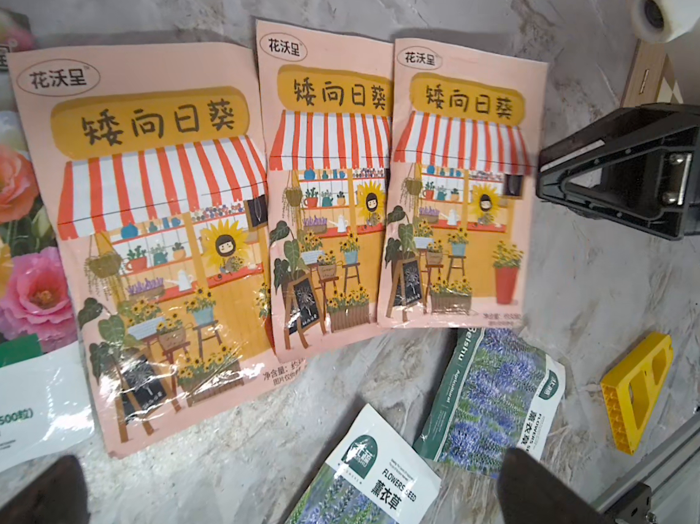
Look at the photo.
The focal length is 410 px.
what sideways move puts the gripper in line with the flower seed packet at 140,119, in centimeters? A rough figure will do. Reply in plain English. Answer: With respect to the gripper tips, the lateral displacement of the flower seed packet at 140,119 is 7 cm left.
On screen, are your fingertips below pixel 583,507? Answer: No.
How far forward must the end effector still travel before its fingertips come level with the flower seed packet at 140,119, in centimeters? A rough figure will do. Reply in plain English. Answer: In the pointing direction, the distance still to close between the jaws and the flower seed packet at 140,119 is 13 cm.
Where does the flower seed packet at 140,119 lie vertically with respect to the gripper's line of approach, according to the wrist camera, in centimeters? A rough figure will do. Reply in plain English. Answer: For the arm to point straight at the flower seed packet at 140,119, its up/down shift in the gripper's own frame is 5 cm up.
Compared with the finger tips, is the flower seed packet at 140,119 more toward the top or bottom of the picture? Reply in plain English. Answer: The flower seed packet at 140,119 is closer to the top edge than the finger tips.
